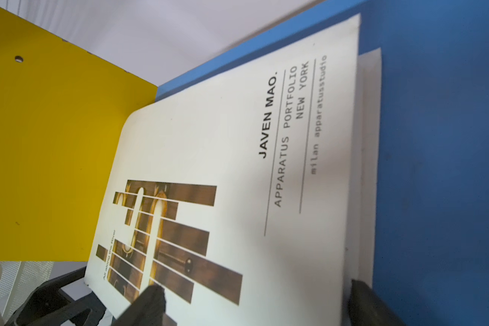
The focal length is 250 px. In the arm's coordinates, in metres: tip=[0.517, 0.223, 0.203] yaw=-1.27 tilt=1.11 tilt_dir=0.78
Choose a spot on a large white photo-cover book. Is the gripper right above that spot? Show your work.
Large white photo-cover book: at (247, 152)
Spot straight below the gripper: (274, 297)
Gap right in the image ≈ -0.010 m
Gap up in the image ≈ 0.063 m
Image right, in the arm's axes = (cos(yaw), sin(yaw)) = (cos(-1.27), sin(-1.27)) = (0.296, -0.955)
Image up, in the arm's axes = (-sin(yaw), cos(yaw)) = (0.955, 0.296)
Move = gap right * image right + gap up * image up = -0.010 * (0.296, -0.955) + 0.063 * (0.955, 0.296) = (0.057, 0.028) m
Goal = tip + move = (0.517, 0.223) + (0.057, 0.028) = (0.574, 0.251) m
Distance to move = sqrt(0.057^2 + 0.028^2) = 0.064 m
Lined up (within 0.02 m)? 0.064 >= 0.02, so no
